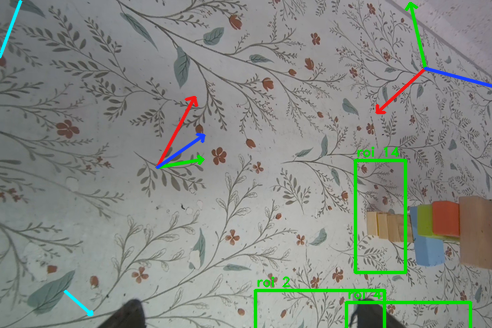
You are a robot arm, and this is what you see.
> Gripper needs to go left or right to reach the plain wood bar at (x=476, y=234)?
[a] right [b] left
a
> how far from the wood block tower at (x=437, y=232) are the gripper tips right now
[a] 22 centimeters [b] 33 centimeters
a
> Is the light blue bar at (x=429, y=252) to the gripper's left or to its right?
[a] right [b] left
a
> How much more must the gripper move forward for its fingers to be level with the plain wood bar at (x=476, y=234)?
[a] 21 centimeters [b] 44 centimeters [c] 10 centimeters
c
